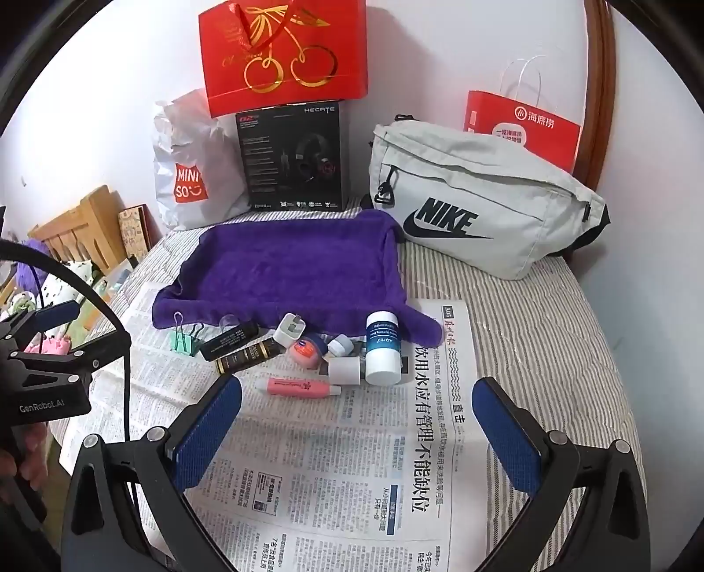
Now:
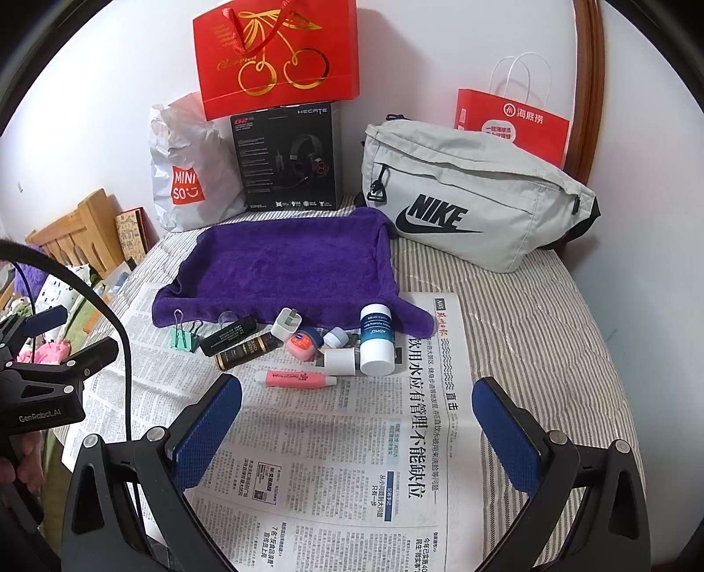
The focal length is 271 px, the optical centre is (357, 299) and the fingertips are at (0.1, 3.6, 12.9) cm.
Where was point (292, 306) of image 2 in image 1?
[296, 312]
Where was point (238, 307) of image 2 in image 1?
[240, 311]
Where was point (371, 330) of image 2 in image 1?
[377, 339]
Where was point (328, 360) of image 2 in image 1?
[332, 369]
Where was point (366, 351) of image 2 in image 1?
[372, 361]
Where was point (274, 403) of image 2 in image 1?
[276, 412]
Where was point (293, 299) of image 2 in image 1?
[297, 304]
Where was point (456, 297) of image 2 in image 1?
[464, 305]
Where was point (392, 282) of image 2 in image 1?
[399, 288]
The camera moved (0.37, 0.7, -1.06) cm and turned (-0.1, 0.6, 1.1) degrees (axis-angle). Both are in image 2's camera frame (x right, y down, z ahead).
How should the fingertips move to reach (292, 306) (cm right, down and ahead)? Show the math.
In image 1: (296, 312)
Lens distortion: small
Without the rotation = (296, 312) rotated by (0.1, -0.6, -1.1) degrees = (293, 313)
Shift in y = 313 − 306 = 7 px, too small to triangulate
Estimated depth ≈ 31.4 cm
Right of the camera ≈ -7.7 cm
Down from the camera ≈ 0.9 cm
Offset = (right, down, depth) − fingertips = (-7.7, 0.9, 31.4) − (0.1, 3.6, 12.9) = (-7.8, -2.7, 18.5) cm
Is that point where the fingertips would close? no
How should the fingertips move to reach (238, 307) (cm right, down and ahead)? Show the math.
In image 1: (240, 311)
Lens distortion: small
Without the rotation = (240, 311) rotated by (0.1, -0.6, -1.1) degrees = (237, 313)
Shift in y = 313 − 307 = 6 px, too small to triangulate
Estimated depth ≈ 32.1 cm
Right of the camera ≈ -15.1 cm
Down from the camera ≈ 1.1 cm
Offset = (right, down, depth) − fingertips = (-15.1, 1.1, 32.1) − (0.1, 3.6, 12.9) = (-15.2, -2.5, 19.2) cm
Is that point where the fingertips would close? no
